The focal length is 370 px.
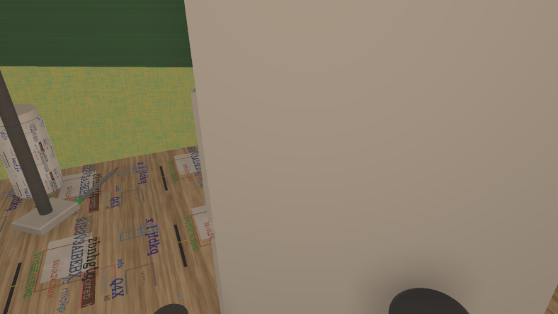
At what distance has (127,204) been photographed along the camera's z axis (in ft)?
2.113

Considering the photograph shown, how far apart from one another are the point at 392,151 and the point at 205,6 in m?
0.159

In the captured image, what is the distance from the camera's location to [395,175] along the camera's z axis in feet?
0.899

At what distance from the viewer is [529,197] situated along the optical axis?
0.902 ft

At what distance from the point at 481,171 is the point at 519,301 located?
0.149 meters

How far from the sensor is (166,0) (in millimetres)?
253

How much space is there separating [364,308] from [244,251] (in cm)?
12.7

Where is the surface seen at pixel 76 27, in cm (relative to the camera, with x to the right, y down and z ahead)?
(-14.1, -9.0, 26.6)

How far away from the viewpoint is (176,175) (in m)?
0.728

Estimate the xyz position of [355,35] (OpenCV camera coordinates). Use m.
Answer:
(0.048, -0.076, 0.230)

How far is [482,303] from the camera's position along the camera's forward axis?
0.329m

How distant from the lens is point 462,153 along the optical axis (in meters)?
0.262

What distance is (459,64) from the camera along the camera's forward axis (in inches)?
9.19

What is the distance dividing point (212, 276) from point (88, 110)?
59.8 centimetres

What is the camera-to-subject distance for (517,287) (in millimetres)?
318

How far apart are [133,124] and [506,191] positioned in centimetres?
86.2

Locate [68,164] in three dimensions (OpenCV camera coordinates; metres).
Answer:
(-0.513, 0.019, 0.925)
